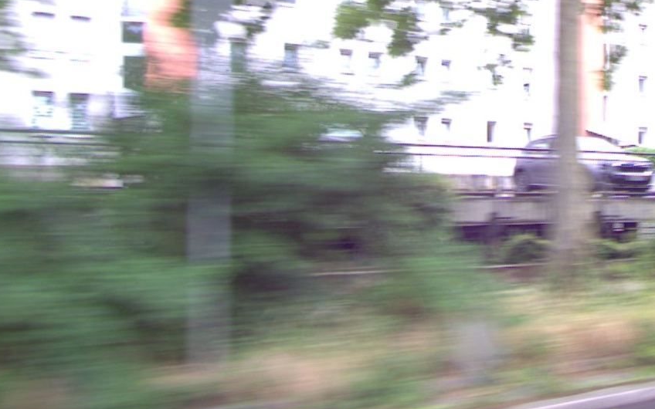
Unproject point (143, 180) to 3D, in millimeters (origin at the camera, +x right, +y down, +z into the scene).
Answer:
(-1181, -163, 5399)

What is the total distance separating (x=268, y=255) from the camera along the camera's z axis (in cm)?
511

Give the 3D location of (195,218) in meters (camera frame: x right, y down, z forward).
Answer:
(-0.85, 0.09, 5.42)

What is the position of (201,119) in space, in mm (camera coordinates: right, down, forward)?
(-780, -524, 5130)

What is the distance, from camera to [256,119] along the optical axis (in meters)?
5.54

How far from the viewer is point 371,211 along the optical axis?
6.38 m

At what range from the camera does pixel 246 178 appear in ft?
16.0

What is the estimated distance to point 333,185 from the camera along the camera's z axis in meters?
4.76

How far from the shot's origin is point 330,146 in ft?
18.1

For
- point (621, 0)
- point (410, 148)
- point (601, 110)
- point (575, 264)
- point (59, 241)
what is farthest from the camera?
point (601, 110)

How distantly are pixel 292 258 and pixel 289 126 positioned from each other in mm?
1167

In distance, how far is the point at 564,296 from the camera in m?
6.73

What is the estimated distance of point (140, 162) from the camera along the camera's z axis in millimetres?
5655

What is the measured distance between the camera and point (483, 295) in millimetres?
5012

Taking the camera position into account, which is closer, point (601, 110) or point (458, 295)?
point (458, 295)

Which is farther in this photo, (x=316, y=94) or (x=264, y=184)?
(x=316, y=94)

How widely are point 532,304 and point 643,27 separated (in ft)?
119

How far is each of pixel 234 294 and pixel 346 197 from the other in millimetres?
1021

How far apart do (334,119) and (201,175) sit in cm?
93

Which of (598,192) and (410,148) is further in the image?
(598,192)

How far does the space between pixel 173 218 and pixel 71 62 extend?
84.4 ft

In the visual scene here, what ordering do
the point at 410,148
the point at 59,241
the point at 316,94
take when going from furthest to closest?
the point at 316,94 → the point at 410,148 → the point at 59,241

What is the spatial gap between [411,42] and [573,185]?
394 cm
